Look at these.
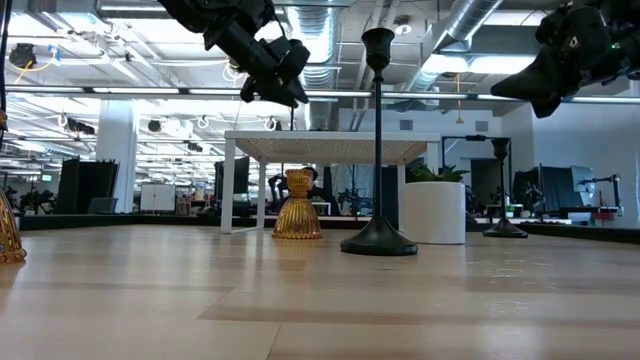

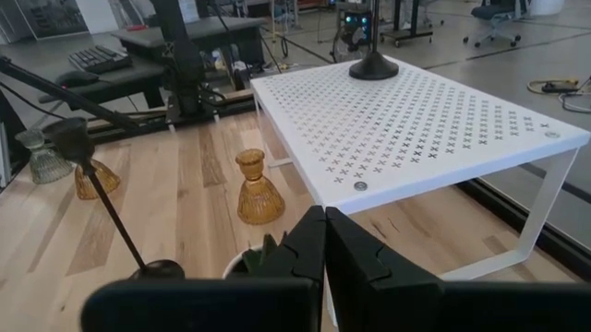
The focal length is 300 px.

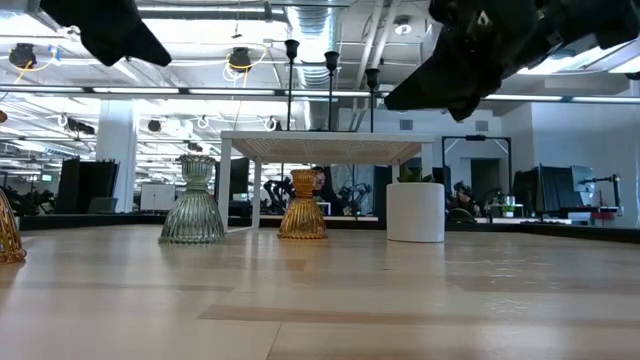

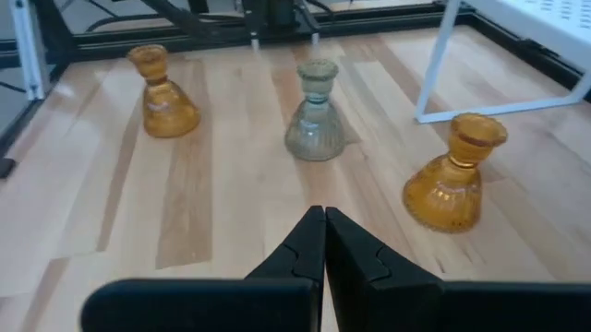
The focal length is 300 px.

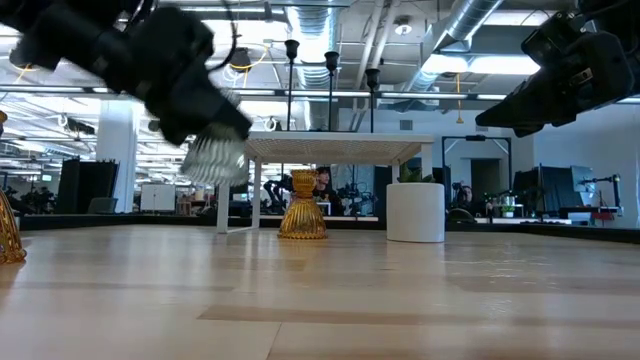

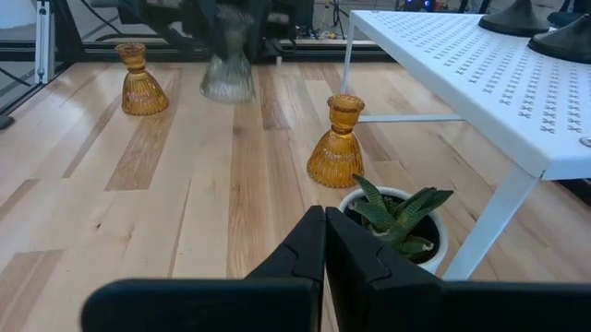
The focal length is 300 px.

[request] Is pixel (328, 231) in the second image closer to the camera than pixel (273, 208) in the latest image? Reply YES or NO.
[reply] YES.
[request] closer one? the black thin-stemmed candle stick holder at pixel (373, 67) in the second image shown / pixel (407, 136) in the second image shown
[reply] Pixel (407, 136) in the second image shown.
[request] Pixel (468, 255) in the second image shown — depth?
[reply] About 0.335 metres.
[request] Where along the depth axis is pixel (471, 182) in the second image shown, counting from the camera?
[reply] About 0.417 metres.
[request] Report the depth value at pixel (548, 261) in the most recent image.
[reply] About 0.271 metres.
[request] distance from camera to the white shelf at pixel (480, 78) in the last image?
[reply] About 0.204 metres.
